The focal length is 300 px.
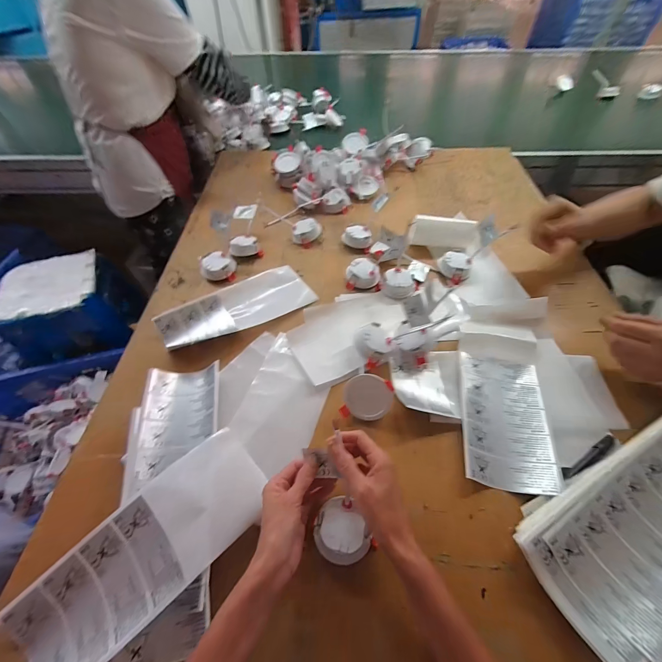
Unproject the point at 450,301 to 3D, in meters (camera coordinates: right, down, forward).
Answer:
(0.239, -0.060, 0.608)

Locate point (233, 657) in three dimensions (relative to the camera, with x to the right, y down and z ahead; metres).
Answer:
(-0.090, 0.301, 0.279)

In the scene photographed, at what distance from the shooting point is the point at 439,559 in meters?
0.374

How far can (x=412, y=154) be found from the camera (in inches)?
36.40

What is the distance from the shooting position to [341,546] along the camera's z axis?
354mm

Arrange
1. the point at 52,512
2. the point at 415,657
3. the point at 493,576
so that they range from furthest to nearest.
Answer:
the point at 52,512 → the point at 493,576 → the point at 415,657

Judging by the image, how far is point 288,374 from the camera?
529 millimetres

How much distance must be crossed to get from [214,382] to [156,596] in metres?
0.262

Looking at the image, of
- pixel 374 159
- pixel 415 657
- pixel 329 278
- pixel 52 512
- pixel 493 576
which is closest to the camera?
pixel 415 657

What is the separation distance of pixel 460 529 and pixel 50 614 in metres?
0.484

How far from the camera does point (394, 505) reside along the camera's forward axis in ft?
1.060

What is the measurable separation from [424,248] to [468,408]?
1.305 feet

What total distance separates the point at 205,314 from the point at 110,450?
266mm

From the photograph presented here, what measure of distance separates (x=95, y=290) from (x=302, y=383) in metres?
0.879

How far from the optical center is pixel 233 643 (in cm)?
28.2

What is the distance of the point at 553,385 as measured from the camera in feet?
1.689

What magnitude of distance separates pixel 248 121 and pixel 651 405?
137.0 centimetres

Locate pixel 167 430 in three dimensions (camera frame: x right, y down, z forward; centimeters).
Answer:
(-24.9, 15.2, 46.2)

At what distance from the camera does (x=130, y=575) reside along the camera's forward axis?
1.144 ft

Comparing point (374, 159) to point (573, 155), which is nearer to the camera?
point (374, 159)

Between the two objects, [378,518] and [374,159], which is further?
[374,159]

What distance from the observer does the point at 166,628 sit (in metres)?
0.341

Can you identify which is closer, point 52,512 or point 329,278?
point 52,512
